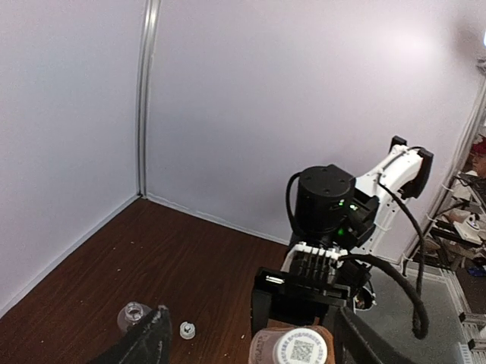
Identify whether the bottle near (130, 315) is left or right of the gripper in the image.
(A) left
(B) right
(A) left
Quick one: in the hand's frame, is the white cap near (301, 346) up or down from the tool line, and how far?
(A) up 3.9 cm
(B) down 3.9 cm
(B) down 3.9 cm
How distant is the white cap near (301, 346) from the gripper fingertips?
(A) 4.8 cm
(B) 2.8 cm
(A) 4.8 cm
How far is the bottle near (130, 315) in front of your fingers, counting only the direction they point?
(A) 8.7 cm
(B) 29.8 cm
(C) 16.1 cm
(C) 16.1 cm
